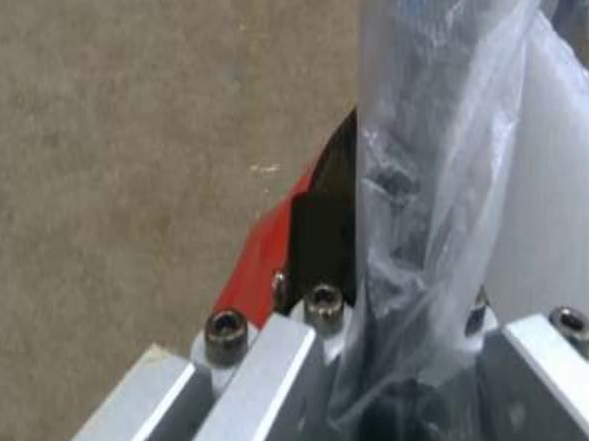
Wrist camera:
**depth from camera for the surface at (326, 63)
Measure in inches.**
31.4 in.

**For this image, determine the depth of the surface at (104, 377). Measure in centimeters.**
52.4 cm.

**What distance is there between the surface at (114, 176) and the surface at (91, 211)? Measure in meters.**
0.048 m.

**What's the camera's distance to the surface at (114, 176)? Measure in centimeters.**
63.9 cm.

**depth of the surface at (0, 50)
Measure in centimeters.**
70.4 cm.

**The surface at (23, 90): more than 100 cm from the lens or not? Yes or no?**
No.

